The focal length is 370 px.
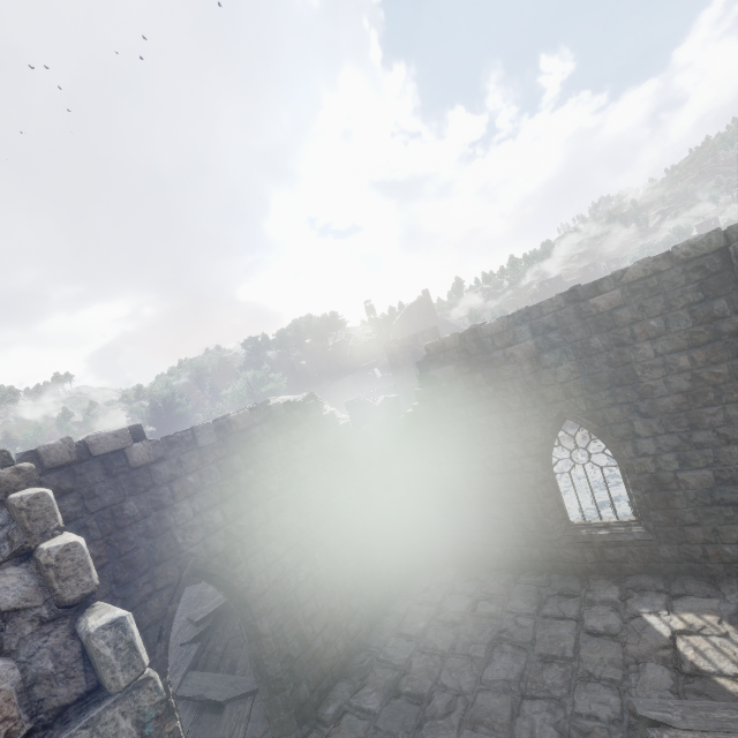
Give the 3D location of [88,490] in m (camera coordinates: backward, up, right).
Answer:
(-5.94, -1.96, -4.52)

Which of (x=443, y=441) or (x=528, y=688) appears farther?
(x=443, y=441)

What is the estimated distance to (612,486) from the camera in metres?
23.6

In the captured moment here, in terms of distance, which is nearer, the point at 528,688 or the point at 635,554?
the point at 528,688

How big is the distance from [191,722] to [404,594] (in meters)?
5.81

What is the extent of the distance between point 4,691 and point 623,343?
9924 millimetres

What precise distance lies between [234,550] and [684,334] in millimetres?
10116

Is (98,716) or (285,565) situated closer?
(98,716)

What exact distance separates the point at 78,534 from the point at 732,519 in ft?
39.8

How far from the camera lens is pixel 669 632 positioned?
706 cm

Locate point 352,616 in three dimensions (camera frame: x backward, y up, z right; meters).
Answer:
(-9.35, -6.27, -0.42)

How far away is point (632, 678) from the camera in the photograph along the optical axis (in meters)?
6.46

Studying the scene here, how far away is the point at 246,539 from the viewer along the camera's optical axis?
7.70 metres

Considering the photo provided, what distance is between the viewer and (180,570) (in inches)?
259

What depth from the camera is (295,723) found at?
24.4 feet

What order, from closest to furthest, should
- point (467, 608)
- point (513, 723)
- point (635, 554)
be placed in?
point (513, 723) < point (635, 554) < point (467, 608)

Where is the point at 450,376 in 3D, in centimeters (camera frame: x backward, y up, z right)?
(-1043, -21, 230)

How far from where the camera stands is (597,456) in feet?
88.7

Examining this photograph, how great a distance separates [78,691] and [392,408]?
10629 mm

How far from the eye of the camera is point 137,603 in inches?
235

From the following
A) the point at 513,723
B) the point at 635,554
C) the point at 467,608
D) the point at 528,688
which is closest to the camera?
the point at 513,723

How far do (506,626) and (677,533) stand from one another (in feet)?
14.2

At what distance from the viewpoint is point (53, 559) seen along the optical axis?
2320 millimetres
